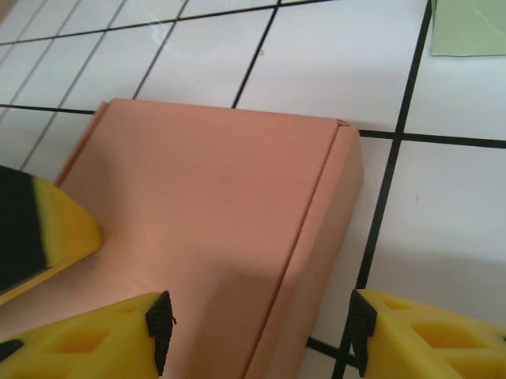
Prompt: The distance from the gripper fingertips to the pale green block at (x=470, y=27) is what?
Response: 0.148 m

